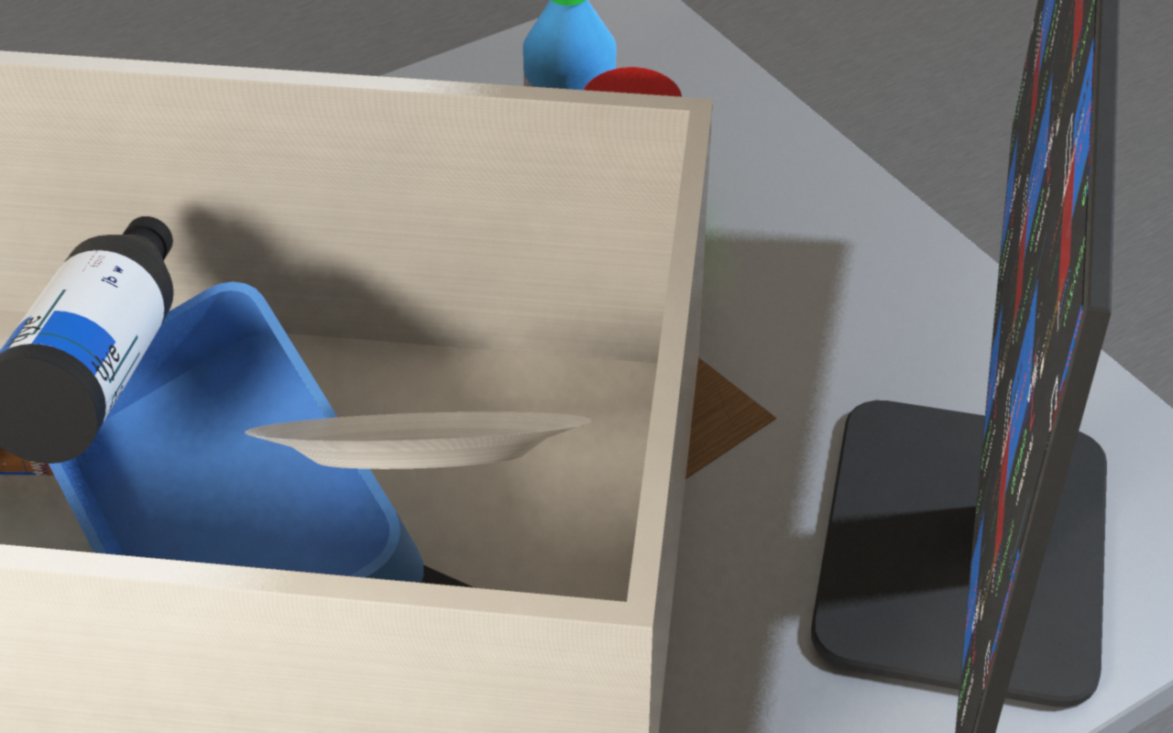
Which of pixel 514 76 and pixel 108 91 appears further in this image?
pixel 514 76

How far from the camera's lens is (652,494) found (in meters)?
0.88

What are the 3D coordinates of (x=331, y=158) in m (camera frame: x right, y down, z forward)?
(-0.162, -0.133, 1.157)

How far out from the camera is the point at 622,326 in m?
1.23

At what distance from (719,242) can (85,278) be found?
498 millimetres

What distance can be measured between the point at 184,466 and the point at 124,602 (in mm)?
274

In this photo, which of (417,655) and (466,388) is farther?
(466,388)

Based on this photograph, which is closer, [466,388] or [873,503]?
[873,503]

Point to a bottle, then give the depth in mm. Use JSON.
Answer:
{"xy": [83, 342], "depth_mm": 983}

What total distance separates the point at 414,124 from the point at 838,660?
0.42 meters

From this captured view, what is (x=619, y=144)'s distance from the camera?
112.2 cm

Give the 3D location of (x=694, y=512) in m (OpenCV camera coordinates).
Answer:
(0.069, 0.093, 1.160)

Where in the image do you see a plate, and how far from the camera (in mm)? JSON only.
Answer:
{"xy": [419, 430], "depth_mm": 1053}

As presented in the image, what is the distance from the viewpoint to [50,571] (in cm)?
84.9

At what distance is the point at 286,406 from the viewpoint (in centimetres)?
113.7

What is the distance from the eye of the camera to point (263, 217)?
3.935 feet

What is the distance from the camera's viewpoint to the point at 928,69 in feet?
8.84

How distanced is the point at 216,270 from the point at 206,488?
0.613 ft

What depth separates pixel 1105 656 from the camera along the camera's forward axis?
3.543 ft
